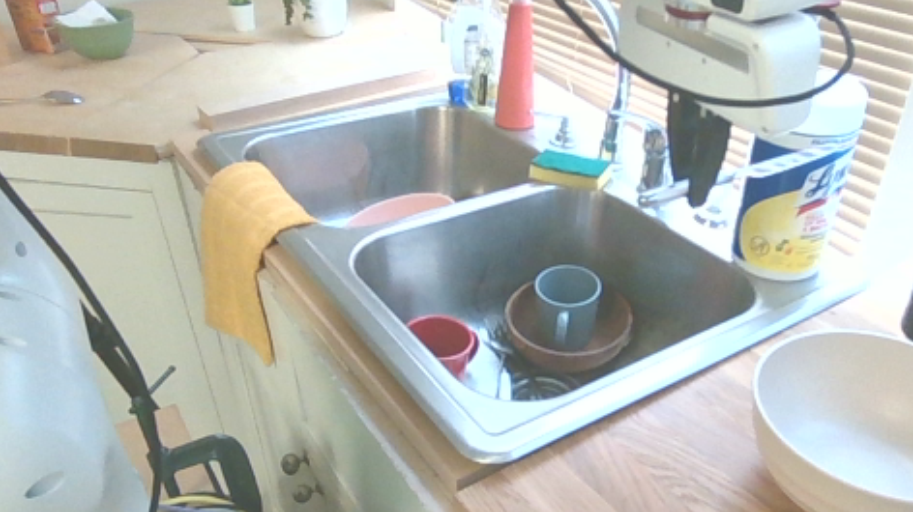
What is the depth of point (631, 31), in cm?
62.9
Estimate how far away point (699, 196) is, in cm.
64.1
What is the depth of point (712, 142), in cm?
60.1
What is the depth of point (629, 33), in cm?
63.2
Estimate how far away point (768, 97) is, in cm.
50.3
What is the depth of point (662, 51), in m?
0.598
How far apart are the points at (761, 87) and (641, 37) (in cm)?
14.8
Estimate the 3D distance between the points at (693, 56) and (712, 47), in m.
0.022
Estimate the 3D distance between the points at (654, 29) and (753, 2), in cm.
13.5
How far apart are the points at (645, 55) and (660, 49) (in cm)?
2.3
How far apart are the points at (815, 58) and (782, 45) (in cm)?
3.0
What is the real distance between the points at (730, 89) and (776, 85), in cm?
4.7
